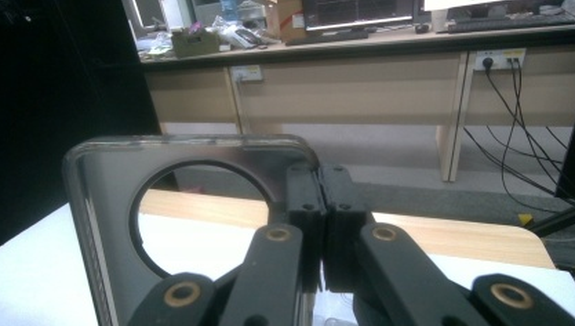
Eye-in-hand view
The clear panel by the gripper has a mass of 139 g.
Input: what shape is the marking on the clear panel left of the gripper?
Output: A dark circular ring
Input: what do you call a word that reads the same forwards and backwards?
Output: A palindrome
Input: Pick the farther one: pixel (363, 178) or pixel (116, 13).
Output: pixel (363, 178)
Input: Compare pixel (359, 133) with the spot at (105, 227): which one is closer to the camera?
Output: spot at (105, 227)
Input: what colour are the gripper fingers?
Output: Black
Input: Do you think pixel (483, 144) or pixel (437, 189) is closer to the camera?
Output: pixel (437, 189)
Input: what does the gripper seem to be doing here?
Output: Gripping a clear, case-like panel
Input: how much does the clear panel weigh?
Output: The clear panel weighs 139 g.
